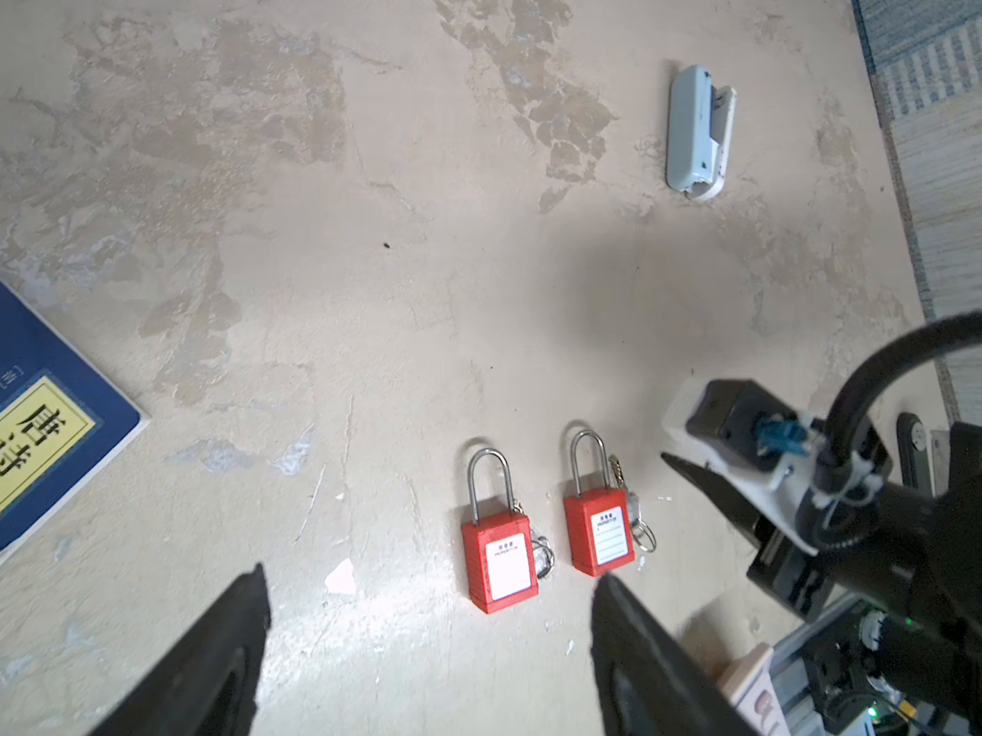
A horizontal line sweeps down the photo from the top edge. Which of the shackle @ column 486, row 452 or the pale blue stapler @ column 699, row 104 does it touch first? The pale blue stapler
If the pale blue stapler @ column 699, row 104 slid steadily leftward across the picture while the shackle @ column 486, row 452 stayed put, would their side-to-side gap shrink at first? Yes
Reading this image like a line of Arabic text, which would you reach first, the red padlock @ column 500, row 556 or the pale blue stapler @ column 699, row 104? The pale blue stapler
